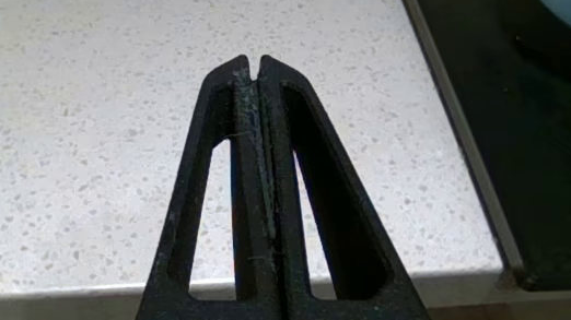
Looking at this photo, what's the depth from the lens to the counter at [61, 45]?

43.7 cm.

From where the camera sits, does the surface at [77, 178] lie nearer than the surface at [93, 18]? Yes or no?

Yes.

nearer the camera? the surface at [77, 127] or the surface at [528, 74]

The surface at [77, 127].

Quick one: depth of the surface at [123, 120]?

40.5 cm.

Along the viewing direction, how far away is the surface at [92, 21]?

45.6 cm.

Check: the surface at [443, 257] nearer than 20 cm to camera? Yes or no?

No.

